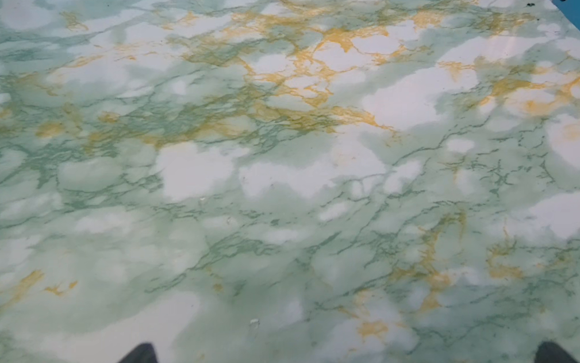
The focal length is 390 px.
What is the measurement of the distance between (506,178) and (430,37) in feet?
0.448

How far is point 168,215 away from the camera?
0.712 feet

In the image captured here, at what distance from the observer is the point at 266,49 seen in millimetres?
299

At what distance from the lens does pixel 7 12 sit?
358 mm

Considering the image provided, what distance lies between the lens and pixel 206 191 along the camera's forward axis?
22.3 cm

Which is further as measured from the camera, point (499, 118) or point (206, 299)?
point (499, 118)

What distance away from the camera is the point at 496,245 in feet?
0.609

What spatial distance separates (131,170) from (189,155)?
3.3cm

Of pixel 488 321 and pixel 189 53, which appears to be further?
pixel 189 53

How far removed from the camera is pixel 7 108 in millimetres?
282

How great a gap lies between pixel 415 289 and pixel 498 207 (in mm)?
66

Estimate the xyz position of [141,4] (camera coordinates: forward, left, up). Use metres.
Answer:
(0.353, 0.129, 0.150)

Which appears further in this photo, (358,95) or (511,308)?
(358,95)

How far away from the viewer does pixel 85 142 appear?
255 mm

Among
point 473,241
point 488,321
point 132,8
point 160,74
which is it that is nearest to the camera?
point 488,321

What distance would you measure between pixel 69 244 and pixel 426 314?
0.580ft

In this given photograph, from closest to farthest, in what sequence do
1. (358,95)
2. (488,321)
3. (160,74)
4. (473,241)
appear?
(488,321)
(473,241)
(358,95)
(160,74)

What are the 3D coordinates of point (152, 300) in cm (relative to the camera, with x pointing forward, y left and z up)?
(19.2, 6.0, -5.0)

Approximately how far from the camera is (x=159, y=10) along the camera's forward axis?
343 millimetres

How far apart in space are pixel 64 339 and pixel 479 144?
23.1cm

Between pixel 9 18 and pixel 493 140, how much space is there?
39.6cm

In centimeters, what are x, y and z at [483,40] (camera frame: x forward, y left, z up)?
(28.4, -15.8, 10.7)

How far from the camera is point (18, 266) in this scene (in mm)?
210
